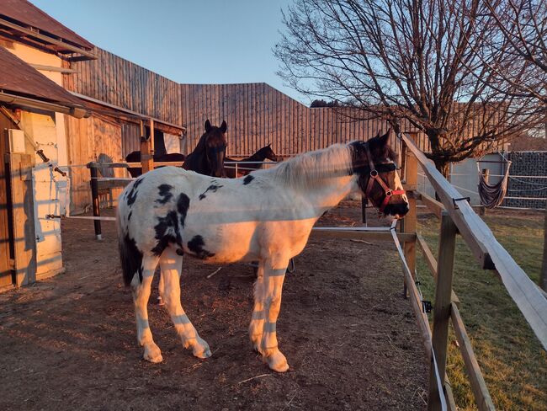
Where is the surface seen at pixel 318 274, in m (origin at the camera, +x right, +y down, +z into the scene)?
(0.70, 1.08, 5.43)

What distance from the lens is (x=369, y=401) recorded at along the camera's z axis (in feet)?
8.16

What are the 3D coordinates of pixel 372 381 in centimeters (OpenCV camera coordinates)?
(77, 138, 271)

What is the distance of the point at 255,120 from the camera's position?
53.2 feet

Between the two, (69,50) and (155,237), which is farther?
(69,50)

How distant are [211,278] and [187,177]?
250 centimetres

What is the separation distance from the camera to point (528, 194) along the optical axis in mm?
12930

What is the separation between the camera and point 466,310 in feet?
13.8

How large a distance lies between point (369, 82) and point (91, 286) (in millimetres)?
7014

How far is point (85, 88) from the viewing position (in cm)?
1074

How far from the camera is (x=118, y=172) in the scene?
12711 millimetres

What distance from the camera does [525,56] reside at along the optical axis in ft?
11.2

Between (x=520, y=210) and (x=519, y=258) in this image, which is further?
(x=520, y=210)

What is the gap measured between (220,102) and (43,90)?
11871 mm

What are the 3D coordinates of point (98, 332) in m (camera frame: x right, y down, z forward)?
(-1.79, 1.29, 3.55)

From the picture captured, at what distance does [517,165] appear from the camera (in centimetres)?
1320

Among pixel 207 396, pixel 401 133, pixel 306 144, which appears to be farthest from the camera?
pixel 306 144

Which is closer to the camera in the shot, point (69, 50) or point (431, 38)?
point (431, 38)

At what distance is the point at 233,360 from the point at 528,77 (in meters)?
5.62

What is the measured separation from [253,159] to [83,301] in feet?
25.6

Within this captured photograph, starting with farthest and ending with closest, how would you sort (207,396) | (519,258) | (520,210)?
(520,210)
(519,258)
(207,396)

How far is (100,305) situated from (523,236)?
29.8ft

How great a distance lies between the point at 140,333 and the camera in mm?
3104
